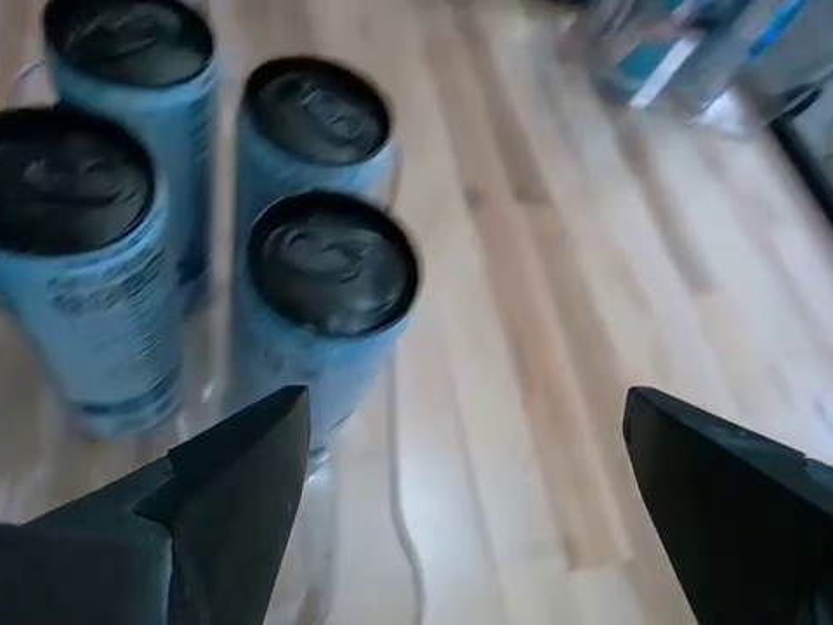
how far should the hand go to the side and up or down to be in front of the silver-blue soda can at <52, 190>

11.2cm left; 3.3cm up

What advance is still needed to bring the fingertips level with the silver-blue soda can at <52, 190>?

6.4cm

